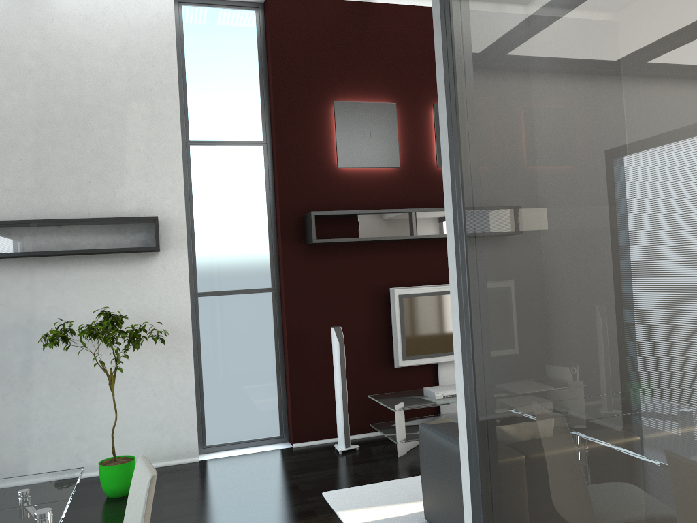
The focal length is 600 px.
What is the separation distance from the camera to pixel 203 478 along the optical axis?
16.9 feet

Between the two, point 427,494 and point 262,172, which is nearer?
point 427,494

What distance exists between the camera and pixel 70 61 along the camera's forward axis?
547 cm

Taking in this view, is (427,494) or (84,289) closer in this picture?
(427,494)

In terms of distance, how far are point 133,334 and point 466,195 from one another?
3.87m

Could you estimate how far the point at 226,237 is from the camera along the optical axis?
6029mm

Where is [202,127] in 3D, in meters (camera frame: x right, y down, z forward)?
(-1.45, -1.34, 6.00)

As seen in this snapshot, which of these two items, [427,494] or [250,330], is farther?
[250,330]

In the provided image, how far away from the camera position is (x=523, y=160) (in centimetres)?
142

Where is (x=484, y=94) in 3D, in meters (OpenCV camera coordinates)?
(0.36, -0.43, 1.57)

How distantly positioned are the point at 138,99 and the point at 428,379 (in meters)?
4.01

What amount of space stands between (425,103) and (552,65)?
535 cm

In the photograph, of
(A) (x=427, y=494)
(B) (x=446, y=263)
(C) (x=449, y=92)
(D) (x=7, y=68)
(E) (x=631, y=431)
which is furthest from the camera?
(B) (x=446, y=263)

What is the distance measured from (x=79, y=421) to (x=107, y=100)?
292cm

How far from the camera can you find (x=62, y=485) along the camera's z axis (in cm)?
291

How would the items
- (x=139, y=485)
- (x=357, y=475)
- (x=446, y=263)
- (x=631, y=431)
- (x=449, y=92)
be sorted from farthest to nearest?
(x=446, y=263) > (x=357, y=475) > (x=139, y=485) > (x=449, y=92) > (x=631, y=431)

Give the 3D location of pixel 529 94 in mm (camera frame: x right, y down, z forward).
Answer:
(416, -383, 1383)

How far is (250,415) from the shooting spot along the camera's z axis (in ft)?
19.8

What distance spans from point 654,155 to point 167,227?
16.8ft

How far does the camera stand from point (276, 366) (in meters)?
6.13

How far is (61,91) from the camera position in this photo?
17.8ft

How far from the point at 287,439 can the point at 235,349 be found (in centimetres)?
106

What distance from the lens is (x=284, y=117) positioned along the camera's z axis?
603 cm
